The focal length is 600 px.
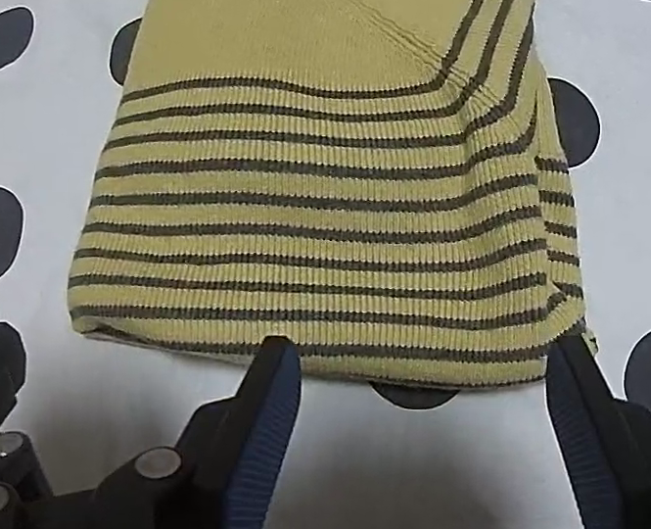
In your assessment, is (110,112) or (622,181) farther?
(110,112)

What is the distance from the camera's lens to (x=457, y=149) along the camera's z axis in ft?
1.01

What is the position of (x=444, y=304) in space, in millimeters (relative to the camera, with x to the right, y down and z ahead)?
(60, 20, 300)

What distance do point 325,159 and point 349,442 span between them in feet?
0.49

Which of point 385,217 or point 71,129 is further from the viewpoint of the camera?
point 71,129

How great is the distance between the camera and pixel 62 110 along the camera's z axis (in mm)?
399

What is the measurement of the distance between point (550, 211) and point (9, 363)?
0.28 meters

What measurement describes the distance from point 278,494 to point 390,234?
0.501 feet

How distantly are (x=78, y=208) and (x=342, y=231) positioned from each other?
183 millimetres

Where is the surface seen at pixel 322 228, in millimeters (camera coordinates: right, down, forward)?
(-2, -18, 311)

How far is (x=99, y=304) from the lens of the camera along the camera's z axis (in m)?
0.31

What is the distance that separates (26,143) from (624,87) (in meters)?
0.42

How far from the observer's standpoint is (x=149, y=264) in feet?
1.03

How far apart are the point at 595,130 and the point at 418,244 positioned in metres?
0.15

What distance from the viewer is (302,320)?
0.30m

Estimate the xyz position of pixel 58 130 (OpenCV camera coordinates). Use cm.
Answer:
(-19.4, -8.9, 39.4)

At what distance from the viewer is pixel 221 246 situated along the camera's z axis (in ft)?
1.02

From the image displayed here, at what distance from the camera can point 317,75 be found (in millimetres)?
323

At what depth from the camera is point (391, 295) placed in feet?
1.00

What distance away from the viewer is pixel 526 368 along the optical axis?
0.28m

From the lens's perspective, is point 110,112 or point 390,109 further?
point 110,112
